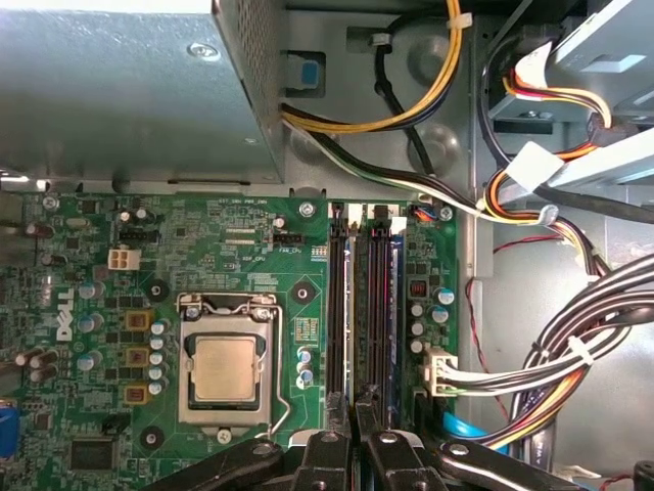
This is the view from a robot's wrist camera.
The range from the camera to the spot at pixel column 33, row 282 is 21 cm.
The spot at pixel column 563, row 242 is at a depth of 23 cm.
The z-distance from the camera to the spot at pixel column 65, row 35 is 8 cm.
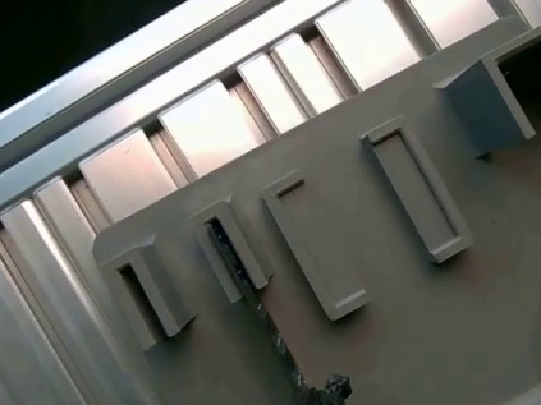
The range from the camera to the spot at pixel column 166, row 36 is 22 cm.
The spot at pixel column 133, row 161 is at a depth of 21 cm.
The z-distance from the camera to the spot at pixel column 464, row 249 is 21 cm.
